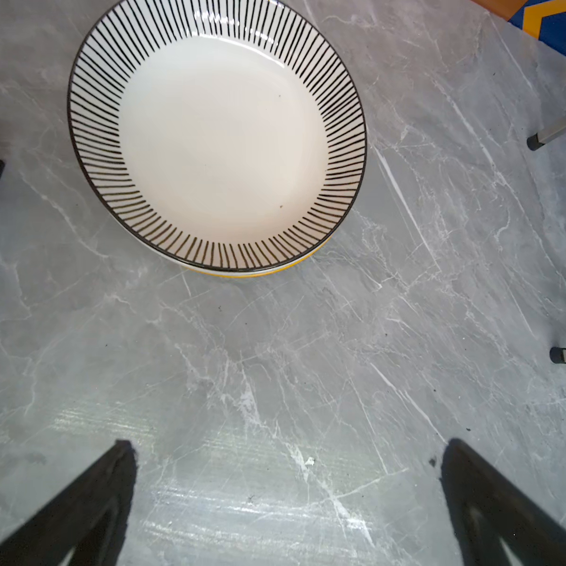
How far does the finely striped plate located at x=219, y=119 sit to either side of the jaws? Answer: Close to 6.2 centimetres to the left.
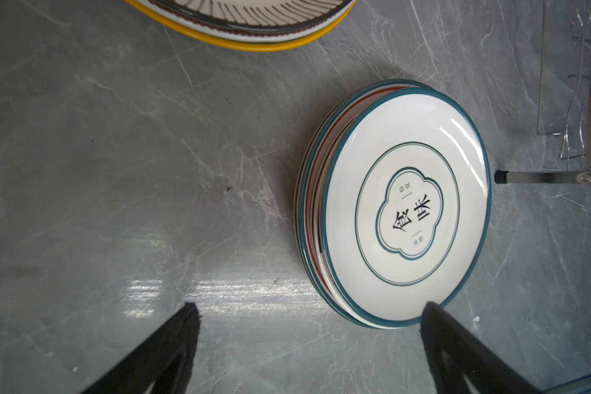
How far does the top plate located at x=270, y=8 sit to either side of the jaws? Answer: Close to 2.5 centimetres to the left.
